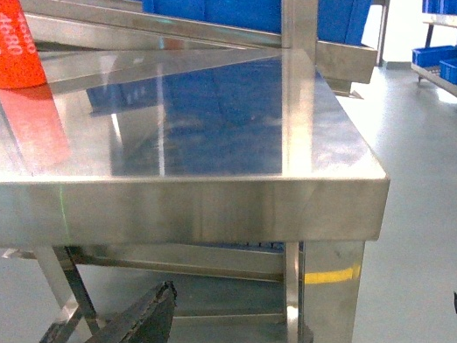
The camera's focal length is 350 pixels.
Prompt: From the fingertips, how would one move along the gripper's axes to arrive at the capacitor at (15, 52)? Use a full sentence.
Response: Getting the fingertips onto the capacitor at (15, 52) requires moving 282 millimetres left, 34 millimetres up and 305 millimetres forward.

